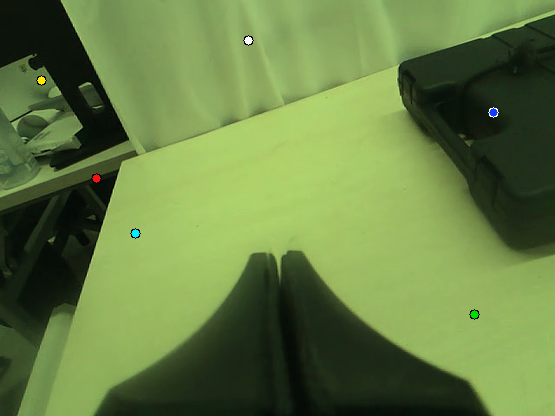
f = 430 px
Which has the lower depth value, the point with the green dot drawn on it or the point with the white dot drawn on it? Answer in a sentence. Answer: Closer: the point with the green dot drawn on it
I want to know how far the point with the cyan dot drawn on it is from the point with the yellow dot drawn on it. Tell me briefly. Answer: 74.9 cm
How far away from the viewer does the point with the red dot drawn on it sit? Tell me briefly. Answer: Looks like 71.5 cm.
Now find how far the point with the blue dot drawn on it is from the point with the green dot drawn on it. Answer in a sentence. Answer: I get 19.0 cm.
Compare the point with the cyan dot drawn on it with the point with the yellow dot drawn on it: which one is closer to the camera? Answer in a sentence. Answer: The point with the cyan dot drawn on it is closer.
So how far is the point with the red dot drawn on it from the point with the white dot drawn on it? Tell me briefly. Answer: Just about 34.2 cm.
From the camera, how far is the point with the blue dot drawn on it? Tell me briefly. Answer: 38.8 cm from the camera.
